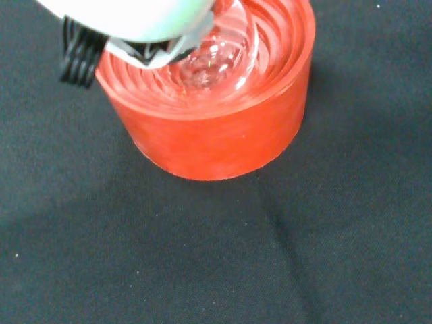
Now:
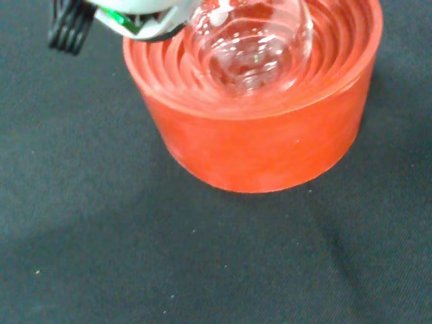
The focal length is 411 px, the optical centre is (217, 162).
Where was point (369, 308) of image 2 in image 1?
[303, 276]
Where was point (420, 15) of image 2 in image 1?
[360, 17]
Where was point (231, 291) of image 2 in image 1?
[189, 266]
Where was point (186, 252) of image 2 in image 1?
[150, 233]
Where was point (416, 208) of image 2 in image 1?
[346, 192]
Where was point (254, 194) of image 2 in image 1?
[210, 182]
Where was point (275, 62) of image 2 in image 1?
[226, 64]
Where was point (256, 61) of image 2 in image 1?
[209, 65]
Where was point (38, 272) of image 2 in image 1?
[17, 255]
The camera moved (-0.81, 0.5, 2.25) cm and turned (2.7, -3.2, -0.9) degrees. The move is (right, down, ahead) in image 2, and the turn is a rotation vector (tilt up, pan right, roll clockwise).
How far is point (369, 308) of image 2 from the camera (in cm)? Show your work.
In image 1: (303, 276)
Lens distortion: small
Corrected for the turn = (303, 276) rotated by (-2.7, 3.2, 0.9) degrees = (327, 300)
Shift in x = 327 - 369 = -42 px
Pixels from centre = 327 - 217 = 110 px
Depth = (focal length * move right - pixels from centre * move ahead) / shift = (411 * (-0.81) - 110 * 2.25) / (-42) = (-332.91 - 247.5) / (-42) = -580.41 / (-42) = 13.8 cm
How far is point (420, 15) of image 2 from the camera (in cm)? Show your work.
In image 1: (360, 17)
Lens distortion: small
Corrected for the turn = (360, 17) rotated by (-2.7, 3.2, 0.9) degrees = (386, 38)
Shift in x = 386 - 420 = -34 px
Pixels from centre = 386 - 217 = 169 px
Depth = (focal length * move right - pixels from centre * move ahead) / shift = (411 * (-0.81) - 169 * 2.25) / (-34) = (-332.91 - 380.25) / (-34) = -713.16 / (-34) = 21.0 cm
